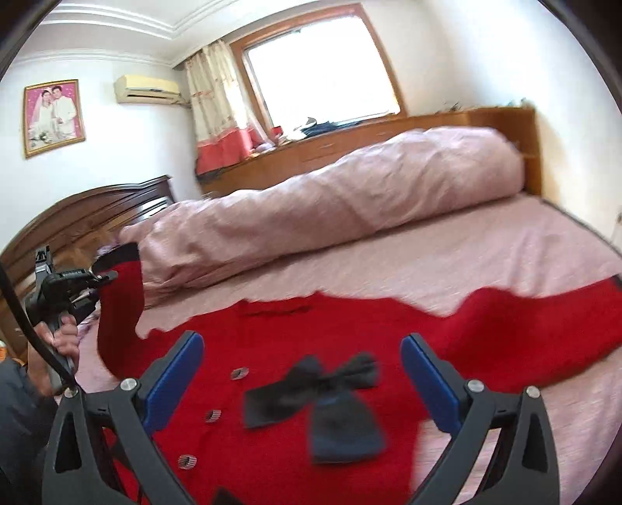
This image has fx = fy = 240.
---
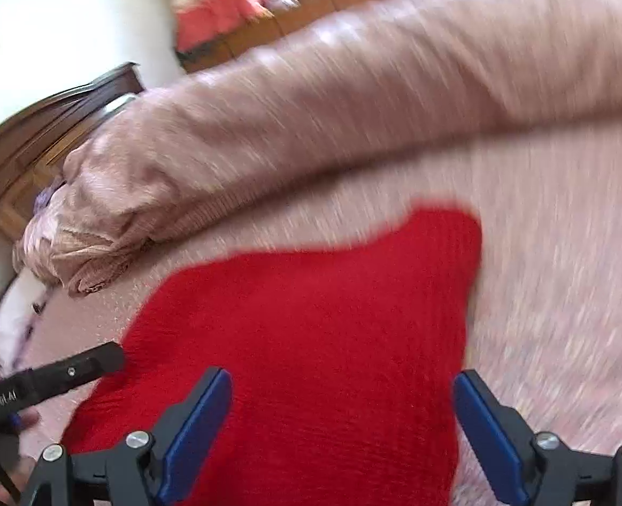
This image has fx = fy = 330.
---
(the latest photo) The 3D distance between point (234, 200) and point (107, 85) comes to 176.6 centimeters.
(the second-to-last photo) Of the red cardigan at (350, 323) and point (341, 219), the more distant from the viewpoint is point (341, 219).
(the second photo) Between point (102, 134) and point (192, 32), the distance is 195.5 centimeters.
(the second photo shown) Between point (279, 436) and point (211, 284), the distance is 14.2 centimeters.
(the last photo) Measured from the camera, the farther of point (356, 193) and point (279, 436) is point (356, 193).
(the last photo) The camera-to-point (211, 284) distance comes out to 23.0 centimeters.
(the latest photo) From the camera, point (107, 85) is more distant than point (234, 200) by 104.7 centimeters.
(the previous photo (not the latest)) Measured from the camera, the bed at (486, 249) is 32.9 centimeters away.
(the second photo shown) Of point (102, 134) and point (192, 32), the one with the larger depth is point (192, 32).
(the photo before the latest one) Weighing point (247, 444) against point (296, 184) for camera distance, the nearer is point (247, 444).
